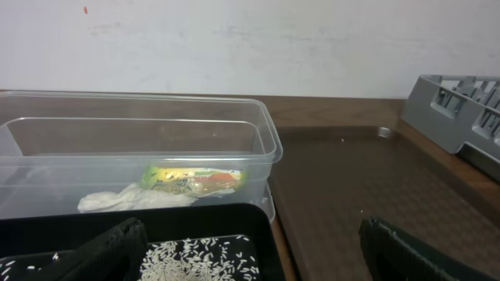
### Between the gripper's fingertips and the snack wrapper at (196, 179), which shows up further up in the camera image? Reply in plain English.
The snack wrapper at (196, 179) is further up in the camera image.

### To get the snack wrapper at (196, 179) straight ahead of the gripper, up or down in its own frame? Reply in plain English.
In the end effector's frame, the vertical direction toward the snack wrapper at (196, 179) is down.

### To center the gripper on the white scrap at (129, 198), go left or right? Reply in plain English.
From the hand's current position, the white scrap at (129, 198) is to the left.

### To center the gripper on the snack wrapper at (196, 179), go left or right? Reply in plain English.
From the hand's current position, the snack wrapper at (196, 179) is to the left.

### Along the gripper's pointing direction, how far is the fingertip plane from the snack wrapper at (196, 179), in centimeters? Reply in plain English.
The forward distance from the fingertips along the gripper's axis to the snack wrapper at (196, 179) is 18.4 cm.

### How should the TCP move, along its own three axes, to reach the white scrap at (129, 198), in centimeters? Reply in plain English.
Measured from the fingertips in the end effector's frame, the white scrap at (129, 198) lies 13.2 cm left, 10.4 cm down and 14.6 cm forward.

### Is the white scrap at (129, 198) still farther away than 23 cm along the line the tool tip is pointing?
no

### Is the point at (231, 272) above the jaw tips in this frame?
No.

